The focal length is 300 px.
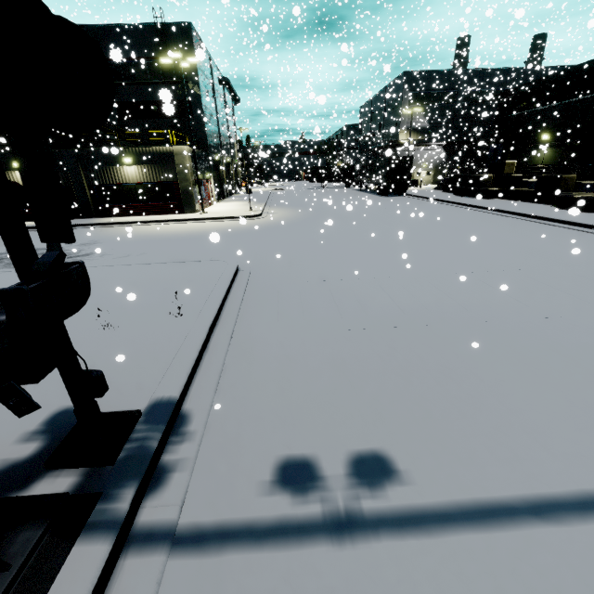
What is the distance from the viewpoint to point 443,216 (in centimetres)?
1875

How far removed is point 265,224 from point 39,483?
56.6 feet

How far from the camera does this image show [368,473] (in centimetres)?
315

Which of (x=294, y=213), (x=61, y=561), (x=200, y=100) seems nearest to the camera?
(x=61, y=561)

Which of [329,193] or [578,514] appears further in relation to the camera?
[329,193]

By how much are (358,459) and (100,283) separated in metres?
8.53

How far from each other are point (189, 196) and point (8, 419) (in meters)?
22.3

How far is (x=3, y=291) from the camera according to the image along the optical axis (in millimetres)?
2275

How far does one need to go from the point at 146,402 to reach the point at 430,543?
11.5 ft

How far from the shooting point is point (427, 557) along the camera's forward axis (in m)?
2.46

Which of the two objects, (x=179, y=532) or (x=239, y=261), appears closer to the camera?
(x=179, y=532)

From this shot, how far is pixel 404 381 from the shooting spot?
449cm

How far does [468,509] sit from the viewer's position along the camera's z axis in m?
2.79

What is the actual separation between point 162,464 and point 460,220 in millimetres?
18844

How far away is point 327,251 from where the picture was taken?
12.0 m

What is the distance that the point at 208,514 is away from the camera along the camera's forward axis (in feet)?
9.35

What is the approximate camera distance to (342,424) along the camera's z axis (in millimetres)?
3783

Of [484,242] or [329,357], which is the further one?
[484,242]

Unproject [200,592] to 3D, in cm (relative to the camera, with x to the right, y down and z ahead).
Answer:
(-76, 230, 231)

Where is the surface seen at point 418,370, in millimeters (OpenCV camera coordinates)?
(1918, 1168, 4703)

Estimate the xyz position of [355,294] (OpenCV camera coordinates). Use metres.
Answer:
(1.50, -0.06, 7.70)

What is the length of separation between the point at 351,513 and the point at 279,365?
251 centimetres

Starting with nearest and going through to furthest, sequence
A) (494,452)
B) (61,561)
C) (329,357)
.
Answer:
(61,561) < (494,452) < (329,357)
